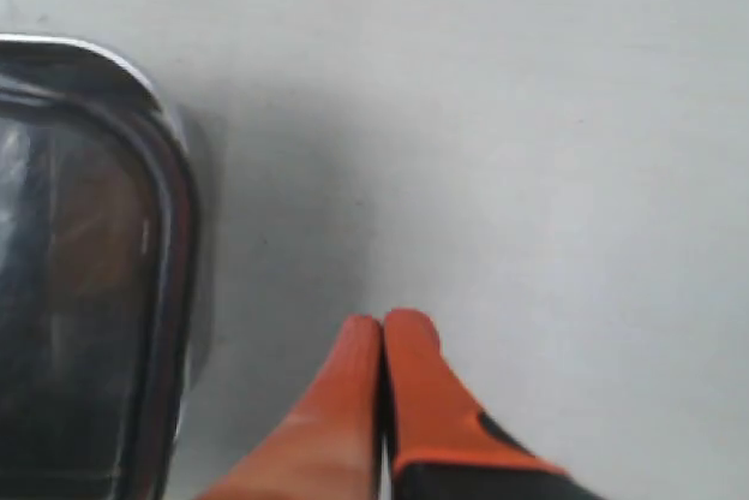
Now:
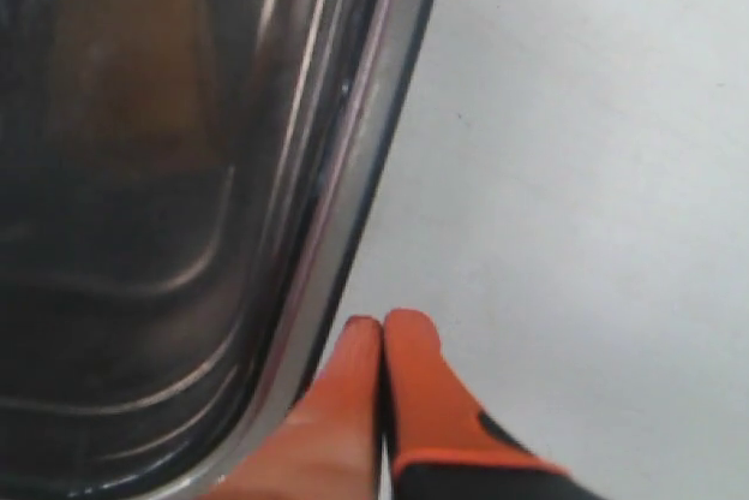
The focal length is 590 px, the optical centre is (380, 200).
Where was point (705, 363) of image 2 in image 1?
[674, 355]
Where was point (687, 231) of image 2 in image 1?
[606, 234]
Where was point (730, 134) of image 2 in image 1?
[617, 138]
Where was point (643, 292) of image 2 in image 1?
[582, 299]
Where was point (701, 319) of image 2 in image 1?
[653, 312]
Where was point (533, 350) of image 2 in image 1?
[490, 371]
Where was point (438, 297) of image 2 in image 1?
hidden
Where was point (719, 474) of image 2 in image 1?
[736, 466]
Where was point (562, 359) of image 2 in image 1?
[521, 375]
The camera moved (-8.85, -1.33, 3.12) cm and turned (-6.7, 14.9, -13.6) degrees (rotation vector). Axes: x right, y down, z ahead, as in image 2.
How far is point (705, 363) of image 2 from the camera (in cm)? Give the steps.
Match in image 1: (674, 355)
Lens distortion: small
With the camera's turn undone = (674, 355) rotated by (6.7, -14.9, 13.6) degrees = (466, 315)
Parallax in x = 466 - 705 = -239 px
Pixels from centre = 466 - 380 = 86 px
Depth = (focal length * move right - pixels from centre * move ahead) / parallax = (590 * (-8.85) - 86 * 3.12) / (-239) = (-5221.5 - 268.32) / (-239) = -5489.82 / (-239) = 23.0 cm
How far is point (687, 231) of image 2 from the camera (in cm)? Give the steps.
Match in image 1: (606, 234)
Lens distortion: small
With the camera's turn undone = (606, 234) rotated by (6.7, -14.9, 13.6) degrees = (438, 197)
Parallax in x = 438 - 687 = -249 px
Pixels from centre = 438 - 380 = 58 px
Depth = (focal length * move right - pixels from centre * move ahead) / parallax = (590 * (-8.85) - 58 * 3.12) / (-249) = (-5221.5 - 180.96) / (-249) = -5402.46 / (-249) = 21.7 cm
